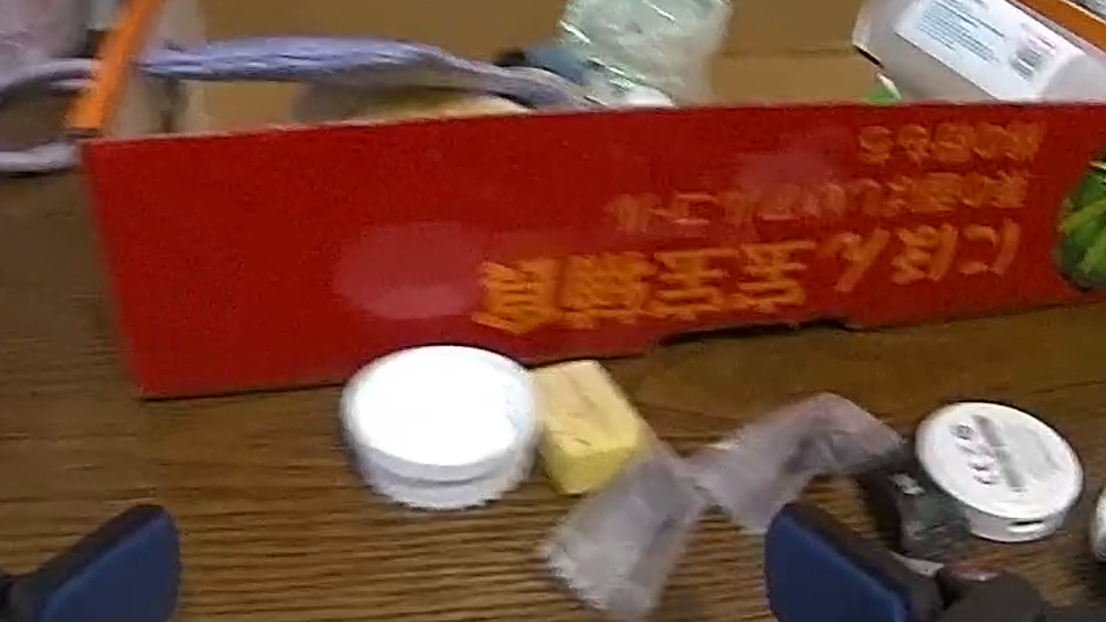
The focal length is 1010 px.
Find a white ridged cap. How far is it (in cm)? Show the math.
Position in the image: (440, 423)
Opposite edges: (342, 429), (538, 429)
Span in pixels = 538 - 342 = 196 px
Real span: about 4.1 cm
Distance from the camera = focal length * real span / span in pixels = 1010 * 4.1 / 196 = 21.1 cm
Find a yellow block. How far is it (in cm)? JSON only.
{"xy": [592, 426], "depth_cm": 21.7}
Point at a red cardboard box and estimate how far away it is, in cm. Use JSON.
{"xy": [619, 253], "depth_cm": 23.7}
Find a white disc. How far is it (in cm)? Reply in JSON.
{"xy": [998, 457], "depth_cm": 20.7}
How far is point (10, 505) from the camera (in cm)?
20.8
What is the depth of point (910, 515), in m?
0.196
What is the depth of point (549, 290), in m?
0.240
